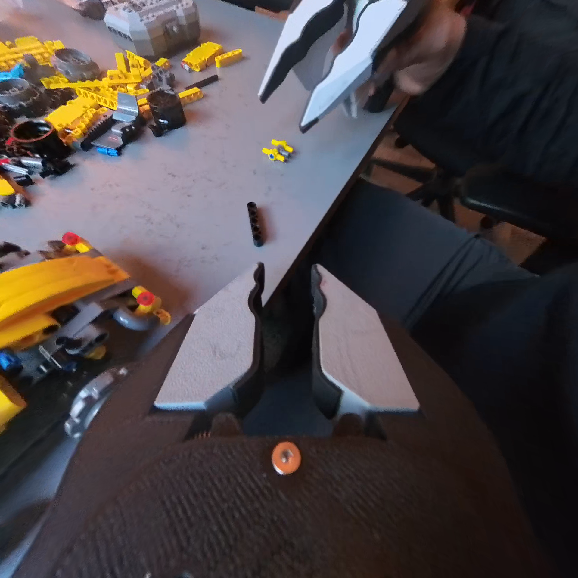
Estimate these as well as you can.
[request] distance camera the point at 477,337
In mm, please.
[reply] 192 mm
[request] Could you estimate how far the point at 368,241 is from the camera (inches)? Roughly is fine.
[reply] 12 in
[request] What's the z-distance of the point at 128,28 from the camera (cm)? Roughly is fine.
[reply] 26 cm
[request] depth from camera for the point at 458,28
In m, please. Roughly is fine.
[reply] 0.22 m
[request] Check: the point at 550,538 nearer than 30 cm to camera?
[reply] Yes
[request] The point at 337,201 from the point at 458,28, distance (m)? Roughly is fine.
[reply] 0.19 m
